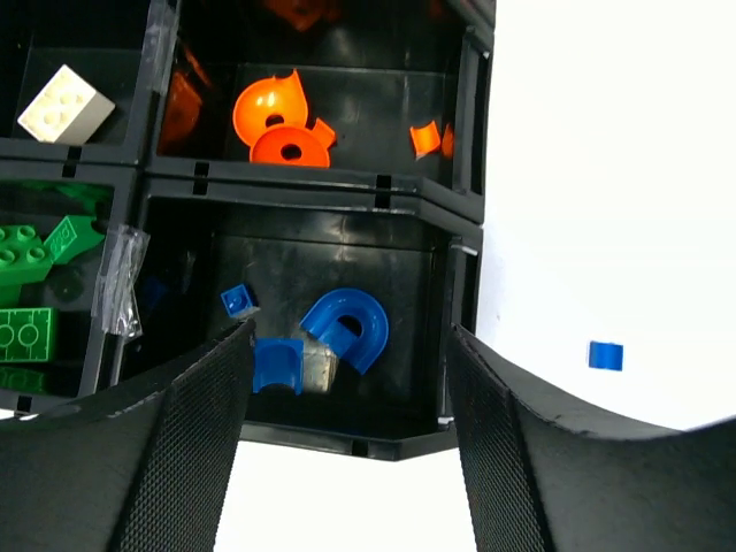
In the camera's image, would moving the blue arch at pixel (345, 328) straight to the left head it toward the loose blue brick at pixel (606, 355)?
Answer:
no
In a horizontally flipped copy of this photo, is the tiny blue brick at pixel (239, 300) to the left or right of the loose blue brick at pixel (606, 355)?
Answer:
right
